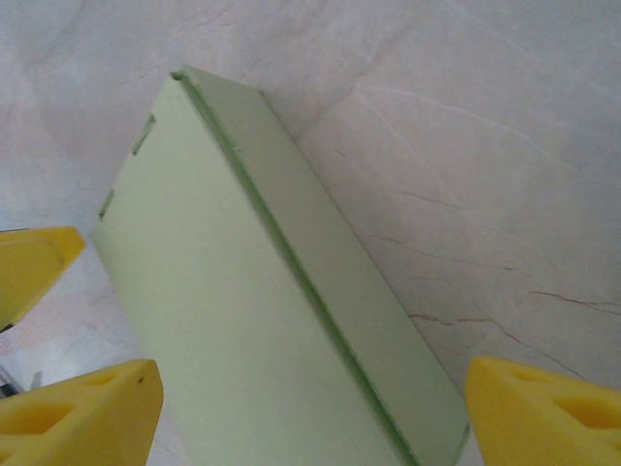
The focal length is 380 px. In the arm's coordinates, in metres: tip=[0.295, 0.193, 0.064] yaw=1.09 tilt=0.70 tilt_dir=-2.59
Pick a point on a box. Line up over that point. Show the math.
Box: pixel (243, 321)
Where the gripper would land: (350, 351)
Offset right in the image ≈ -0.038 m
Offset up in the image ≈ 0.003 m
Image right, in the arm's axes = (cos(yaw), sin(yaw)) = (cos(1.09), sin(1.09)) = (0.462, 0.887)
Image up, in the arm's axes = (-sin(yaw), cos(yaw)) = (-0.887, 0.462)
Move = offset right × image right + offset up × image up = -0.038 × (0.462, 0.887) + 0.003 × (-0.887, 0.462) = (-0.020, -0.032) m
Goal = tip + move = (0.295, 0.193) + (-0.020, -0.032) = (0.275, 0.161) m
Distance to move = √((-0.020)² + (-0.032)²) = 0.038 m
Already lined up (within 0.02 m)? 0.038 ≥ 0.02, so no
